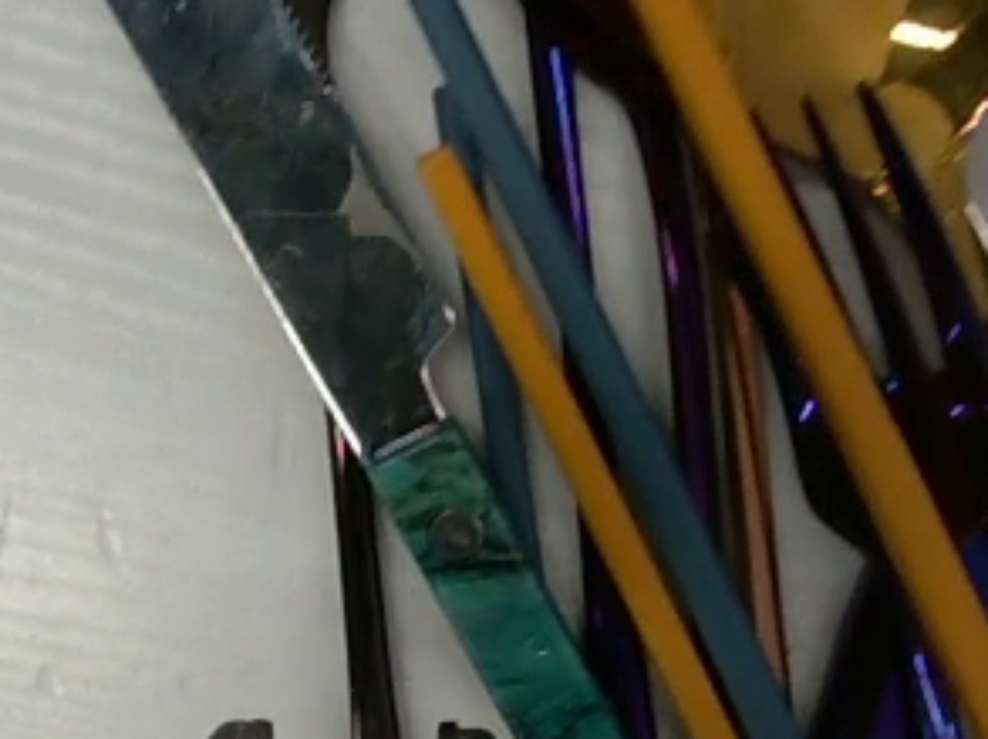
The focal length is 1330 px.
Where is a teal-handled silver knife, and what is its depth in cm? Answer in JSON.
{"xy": [237, 69], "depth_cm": 14.4}
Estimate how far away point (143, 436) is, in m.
0.162
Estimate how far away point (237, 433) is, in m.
0.161
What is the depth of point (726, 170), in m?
0.131
